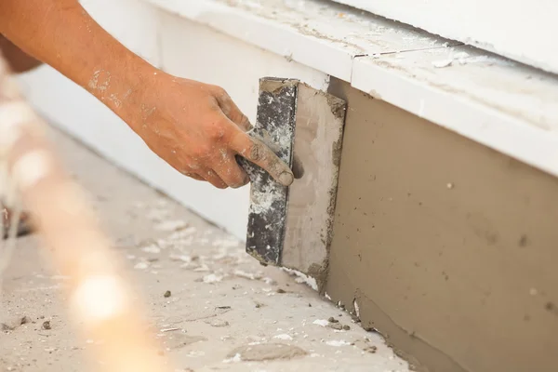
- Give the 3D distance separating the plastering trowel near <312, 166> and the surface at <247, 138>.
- I'd say 8.7 cm.
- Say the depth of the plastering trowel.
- About 113.3 cm.
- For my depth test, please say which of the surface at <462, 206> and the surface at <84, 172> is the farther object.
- The surface at <84, 172> is further.
